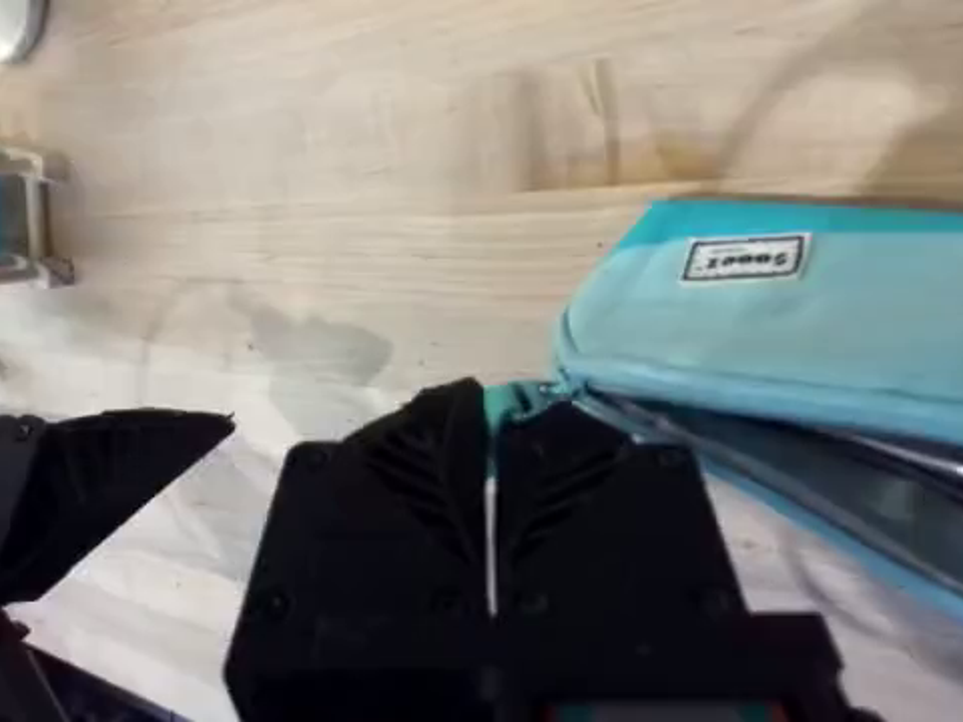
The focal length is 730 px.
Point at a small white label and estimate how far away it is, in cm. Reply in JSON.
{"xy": [745, 257], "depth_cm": 22.0}
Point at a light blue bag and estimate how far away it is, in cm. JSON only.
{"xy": [879, 321], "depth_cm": 19.2}
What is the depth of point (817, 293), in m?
0.206
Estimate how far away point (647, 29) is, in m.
0.259
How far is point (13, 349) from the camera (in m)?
0.534
